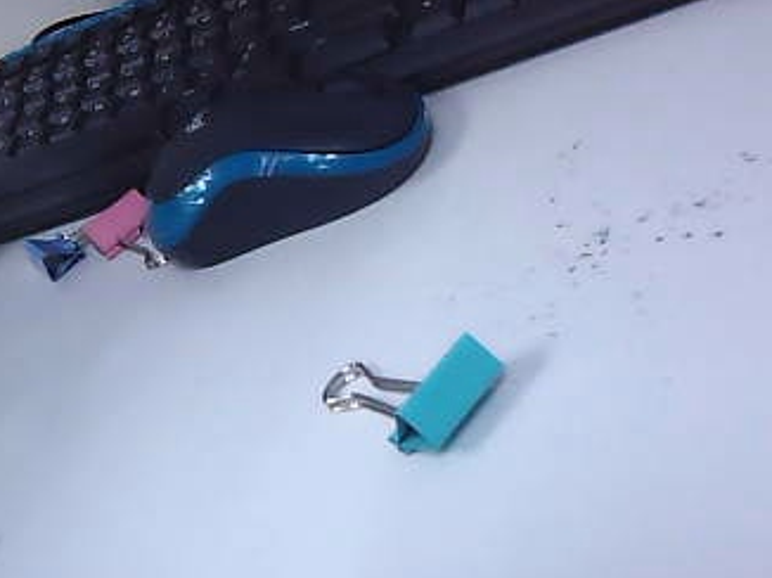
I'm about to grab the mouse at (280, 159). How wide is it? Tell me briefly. Somewhere near 4.8 cm.
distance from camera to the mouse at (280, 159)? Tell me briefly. Maybe 32.5 cm.
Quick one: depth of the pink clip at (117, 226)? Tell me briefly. It's roughly 40.3 cm from the lens.
